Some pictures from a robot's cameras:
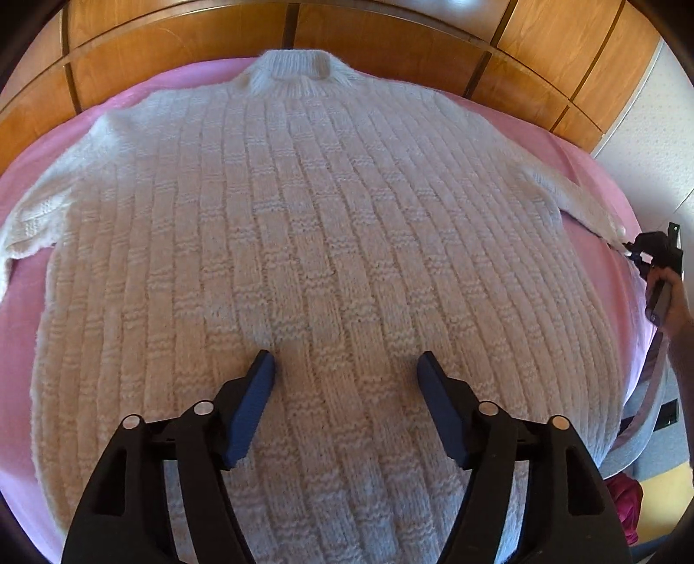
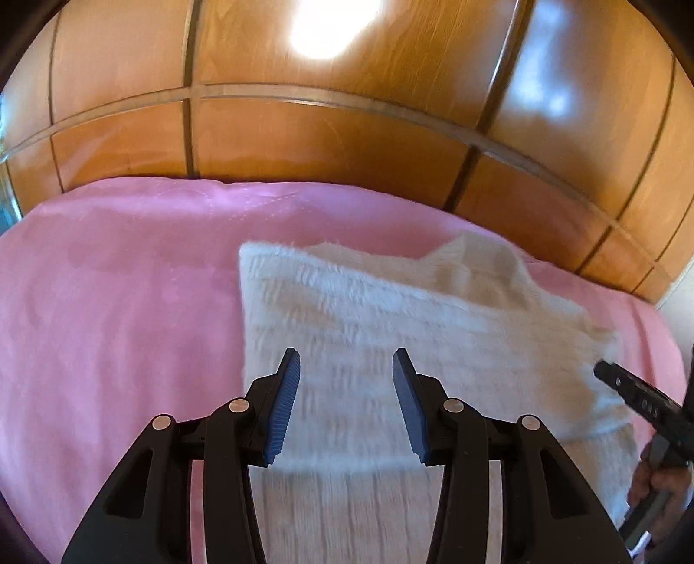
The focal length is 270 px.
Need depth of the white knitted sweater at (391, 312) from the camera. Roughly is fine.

18 cm

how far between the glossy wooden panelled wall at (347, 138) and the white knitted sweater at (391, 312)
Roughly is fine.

24 cm

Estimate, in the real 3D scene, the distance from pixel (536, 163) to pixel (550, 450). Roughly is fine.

40 cm

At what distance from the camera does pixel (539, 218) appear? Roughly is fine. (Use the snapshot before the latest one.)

19 cm

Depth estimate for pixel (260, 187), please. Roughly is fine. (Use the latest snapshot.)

29 cm

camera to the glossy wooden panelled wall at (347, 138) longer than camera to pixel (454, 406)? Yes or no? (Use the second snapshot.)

Yes

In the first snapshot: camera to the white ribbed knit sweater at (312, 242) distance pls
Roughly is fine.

13 cm

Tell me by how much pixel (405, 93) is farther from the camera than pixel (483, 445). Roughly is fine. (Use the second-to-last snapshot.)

17 cm

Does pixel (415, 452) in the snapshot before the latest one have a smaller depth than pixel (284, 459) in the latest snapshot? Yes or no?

Yes

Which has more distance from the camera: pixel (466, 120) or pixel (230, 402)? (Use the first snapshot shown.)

Pixel (466, 120)

